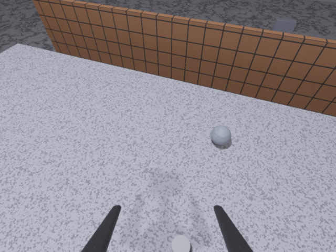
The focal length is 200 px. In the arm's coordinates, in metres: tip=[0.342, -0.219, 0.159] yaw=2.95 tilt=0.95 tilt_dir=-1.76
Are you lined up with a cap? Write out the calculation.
Cap: pixel (180, 244)
Spot straight below the gripper: (167, 250)
Gap right in the picture: about 0.018 m
Gap up in the picture: about 0.005 m
Picture right, in the arm's axes = (cos(yaw), sin(yaw)) = (cos(2.95), sin(2.95)) = (-0.982, 0.190)
Picture up, in the arm's axes = (-sin(yaw), cos(yaw)) = (-0.190, -0.982)
Move = gap right * picture right + gap up * picture up = 0.018 * (-0.982, 0.190) + 0.005 * (-0.190, -0.982) = (-0.019, -0.001) m
New position = tip + move = (0.342, -0.219) + (-0.019, -0.001) = (0.323, -0.220) m
Length of the move = sqrt((-0.019)^2 + (-0.001)^2) = 0.019 m
Lined up (within 0.02 m)? 0.019 < 0.02, so yes
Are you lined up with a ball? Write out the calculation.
Ball: pixel (220, 135)
Spot straight below the gripper: (167, 250)
Gap right in the picture: about 0.101 m
Gap up in the picture: about 0.184 m
Picture right, in the arm's axes = (cos(yaw), sin(yaw)) = (cos(2.95), sin(2.95)) = (-0.982, 0.190)
Picture up, in the arm's axes = (-sin(yaw), cos(yaw)) = (-0.190, -0.982)
Move = gap right * picture right + gap up * picture up = 0.101 * (-0.982, 0.190) + 0.184 * (-0.190, -0.982) = (-0.134, -0.161) m
New position = tip + move = (0.342, -0.219) + (-0.134, -0.161) = (0.208, -0.380) m
Length of the move = sqrt((-0.134)^2 + (-0.161)^2) = 0.209 m
Lined up (within 0.02 m)? 0.209 >= 0.02, so no
